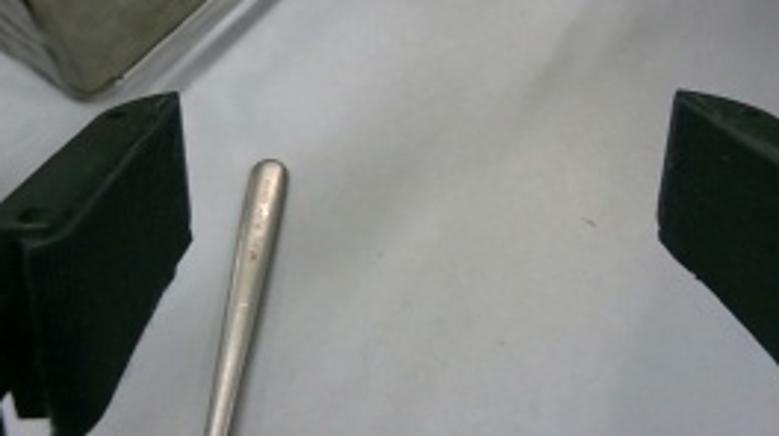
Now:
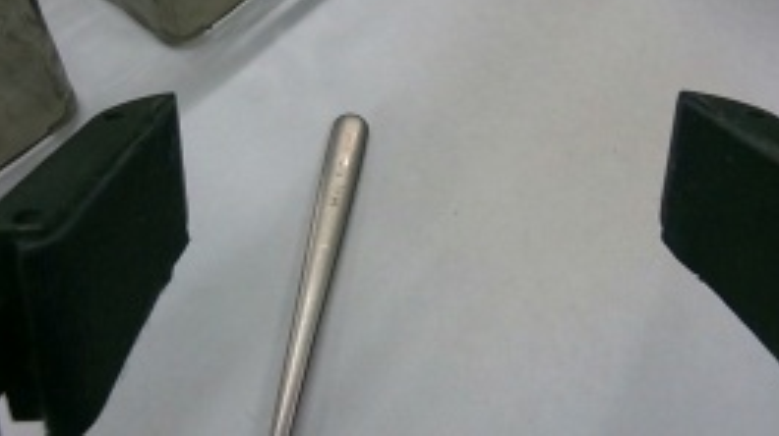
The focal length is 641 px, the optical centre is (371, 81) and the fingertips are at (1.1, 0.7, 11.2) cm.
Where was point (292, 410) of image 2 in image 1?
out of view
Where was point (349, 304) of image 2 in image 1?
[274, 364]
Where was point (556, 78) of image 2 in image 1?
[481, 101]
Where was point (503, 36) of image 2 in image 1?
[426, 62]
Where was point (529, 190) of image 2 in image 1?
[455, 223]
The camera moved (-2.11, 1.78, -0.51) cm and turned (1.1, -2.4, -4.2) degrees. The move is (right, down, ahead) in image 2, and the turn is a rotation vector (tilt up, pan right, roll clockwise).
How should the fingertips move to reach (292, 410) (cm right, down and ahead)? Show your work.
Match in image 1: out of view, so can't triangulate
Estimated depth ≈ 17.7 cm
Right of the camera = (x − centre x) × depth / focal length = (292 − 371) × 17.7 / 641 = -2.2 cm
Down from the camera = (y − centre y) × depth / focal length = (410 − 81) × 17.7 / 641 = 9.1 cm
From the fingertips = (right, down, depth) − fingertips = (-2.2, 9.1, 17.7) − (1.1, 0.7, 11.2) = (-3.3, 8.4, 6.5) cm
Would the fingertips close on that exact spot? no
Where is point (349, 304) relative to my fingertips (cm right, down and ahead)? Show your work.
Match in image 1: (274, 364)
Lens distortion: small
Corrected for the turn = (274, 364) rotated by (-1.1, 2.4, 4.2) degrees = (280, 370)
Disparity in x = 280 − 349 = -69 px
Pixels from centre = 280 − 371 = -91 px
Depth = (focal length × move right − pixels from centre × move ahead) / disparity = (641 × (-2.11) − (-91) × (-0.51)) / (-69) = (-1352.51 − 46.41) / (-69) = -1398.92 / (-69) = 20.3 cm
Right of the camera = (x − centre x) × depth / focal length = (349 − 371) × 20.3 / 641 = -0.7 cm
Down from the camera = (y − centre y) × depth / focal length = (304 − 81) × 20.3 / 641 = 7.1 cm
From the fingertips = (right, down, depth) − fingertips = (-0.7, 7.1, 20.3) − (1.1, 0.7, 11.2) = (-1.8, 6.4, 9.1) cm
Would the fingertips close on that exact spot? no
